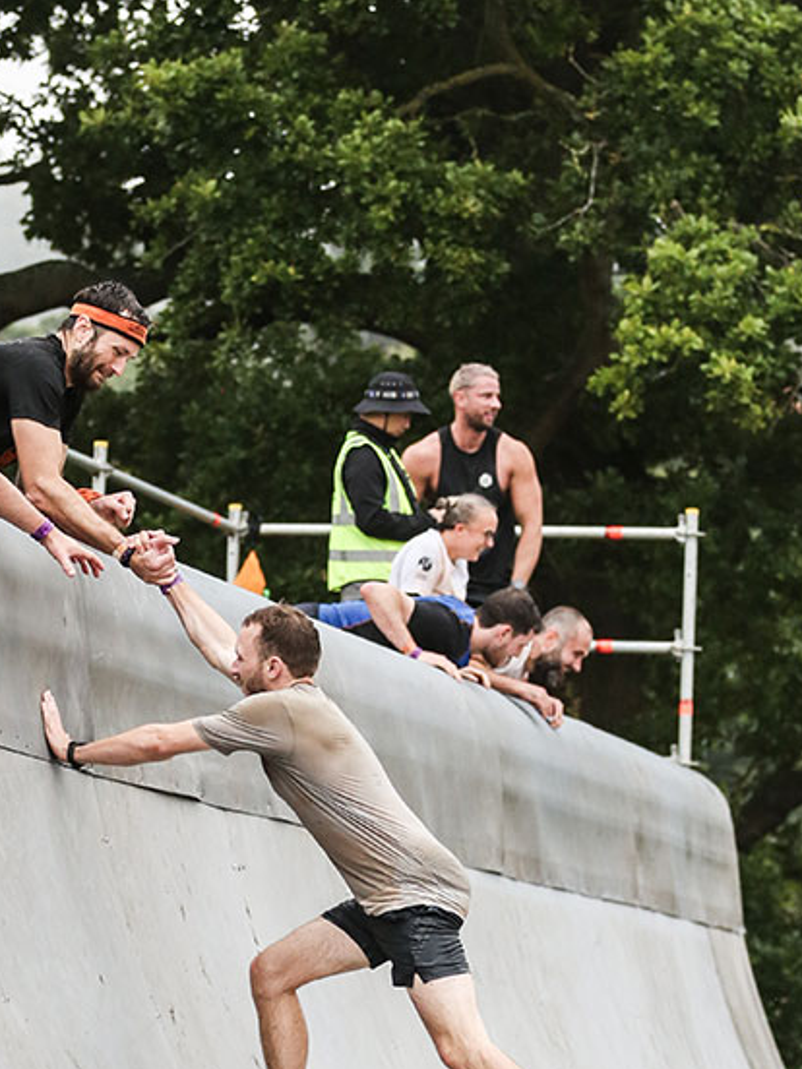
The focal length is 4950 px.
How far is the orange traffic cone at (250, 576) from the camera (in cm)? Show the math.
Edge pixels: (253, 549), (253, 594)
Physical size ≈ 23.4 cm
Size in pixels = 594 − 549 = 45 px
Distance = focal length × physical size ÷ size in pixels = 4950 × 23.4 ÷ 45 = 2574.0 cm
